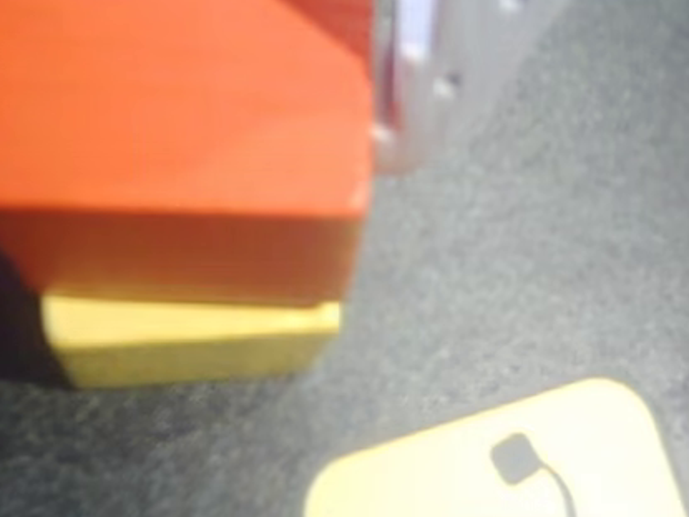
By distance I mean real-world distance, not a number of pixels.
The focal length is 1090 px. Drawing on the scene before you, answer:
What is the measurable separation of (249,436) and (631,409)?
40 mm

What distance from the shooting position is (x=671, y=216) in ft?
0.396

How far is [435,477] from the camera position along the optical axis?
11.0cm

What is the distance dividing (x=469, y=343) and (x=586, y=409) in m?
0.014

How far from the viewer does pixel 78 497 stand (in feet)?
0.347

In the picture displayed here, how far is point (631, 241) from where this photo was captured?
0.119 metres

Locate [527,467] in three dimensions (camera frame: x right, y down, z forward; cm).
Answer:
(1.9, 2.2, 11.1)

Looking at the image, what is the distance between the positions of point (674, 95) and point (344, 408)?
0.053 m

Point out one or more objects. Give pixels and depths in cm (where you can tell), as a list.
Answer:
- orange cube (165, 98)
- yellow cube (190, 338): 9.5 cm

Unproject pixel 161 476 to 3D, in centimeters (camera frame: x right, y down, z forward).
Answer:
(-1.8, 2.2, 10.7)

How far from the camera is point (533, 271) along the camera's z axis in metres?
0.117

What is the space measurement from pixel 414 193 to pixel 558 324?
0.82 inches

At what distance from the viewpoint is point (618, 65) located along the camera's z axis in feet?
0.410

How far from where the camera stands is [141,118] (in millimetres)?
80

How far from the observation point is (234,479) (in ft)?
0.354
